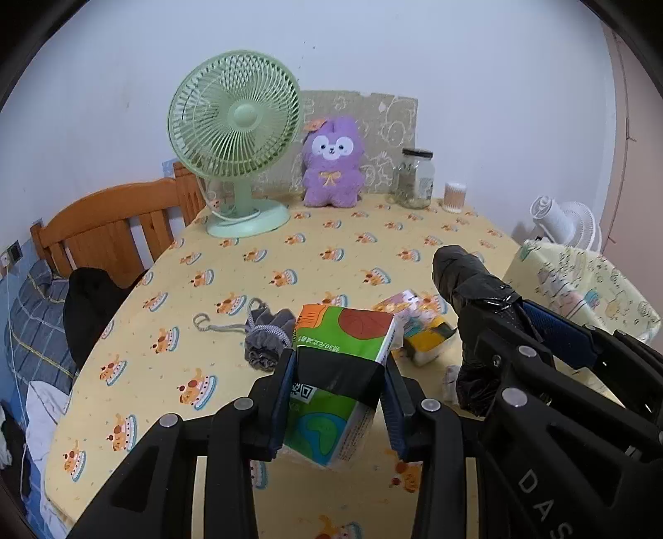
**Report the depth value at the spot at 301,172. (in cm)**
around 60.1cm

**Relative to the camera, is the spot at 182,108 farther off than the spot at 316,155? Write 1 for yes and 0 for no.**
0

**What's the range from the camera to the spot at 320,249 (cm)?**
around 38.6cm

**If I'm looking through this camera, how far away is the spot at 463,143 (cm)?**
around 56.5cm

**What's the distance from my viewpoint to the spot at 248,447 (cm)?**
around 6.1cm

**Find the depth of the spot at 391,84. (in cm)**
around 47.1cm

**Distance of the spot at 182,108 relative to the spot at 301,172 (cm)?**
around 38.7cm

